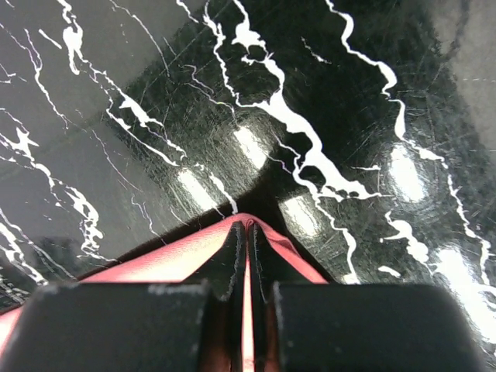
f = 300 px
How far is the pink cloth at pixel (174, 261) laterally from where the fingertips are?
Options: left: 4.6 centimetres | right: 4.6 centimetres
left: 4.6 centimetres

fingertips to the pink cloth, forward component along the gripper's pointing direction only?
0.6 centimetres

